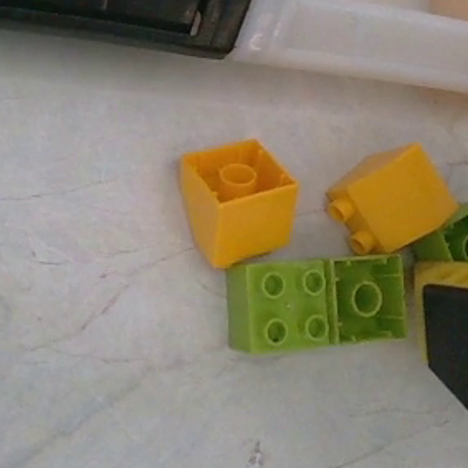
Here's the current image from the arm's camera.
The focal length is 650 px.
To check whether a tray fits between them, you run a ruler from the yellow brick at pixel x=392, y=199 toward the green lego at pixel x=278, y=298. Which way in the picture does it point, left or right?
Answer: Left
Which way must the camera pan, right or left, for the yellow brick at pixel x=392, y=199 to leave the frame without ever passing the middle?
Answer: Left
